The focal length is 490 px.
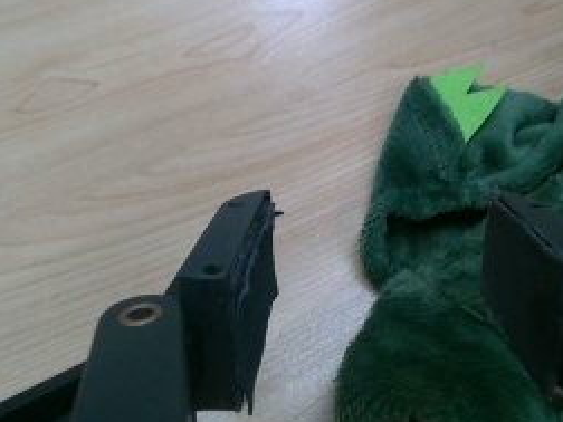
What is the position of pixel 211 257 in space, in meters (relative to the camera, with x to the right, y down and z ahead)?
(-0.011, 0.007, 0.078)

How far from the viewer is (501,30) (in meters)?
0.233

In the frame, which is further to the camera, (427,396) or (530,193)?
(530,193)

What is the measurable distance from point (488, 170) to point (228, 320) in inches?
4.90

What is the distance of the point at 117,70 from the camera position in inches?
8.27

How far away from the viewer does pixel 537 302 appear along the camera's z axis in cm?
7.5

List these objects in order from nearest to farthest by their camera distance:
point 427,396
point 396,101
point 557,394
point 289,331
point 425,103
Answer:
point 557,394
point 427,396
point 289,331
point 425,103
point 396,101

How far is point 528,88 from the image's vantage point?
0.213 m

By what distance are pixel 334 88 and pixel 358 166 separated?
4.2 cm

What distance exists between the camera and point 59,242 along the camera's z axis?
170mm

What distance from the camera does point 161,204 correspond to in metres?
0.178

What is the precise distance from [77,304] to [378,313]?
0.095 metres

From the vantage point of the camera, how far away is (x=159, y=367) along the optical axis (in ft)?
0.195

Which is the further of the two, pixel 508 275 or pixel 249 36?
pixel 249 36

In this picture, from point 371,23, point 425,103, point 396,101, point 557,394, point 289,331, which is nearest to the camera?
point 557,394

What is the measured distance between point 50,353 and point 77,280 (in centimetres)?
2.4

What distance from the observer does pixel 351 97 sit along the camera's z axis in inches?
8.14

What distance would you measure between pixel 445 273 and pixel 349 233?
4.5 cm

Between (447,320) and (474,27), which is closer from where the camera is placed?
(447,320)

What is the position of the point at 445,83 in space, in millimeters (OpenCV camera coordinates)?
(65, -50, 185)

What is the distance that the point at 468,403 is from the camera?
0.102 metres

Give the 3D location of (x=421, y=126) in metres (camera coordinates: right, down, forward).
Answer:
(0.052, -0.031, 0.175)

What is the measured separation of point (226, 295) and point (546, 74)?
21.2cm
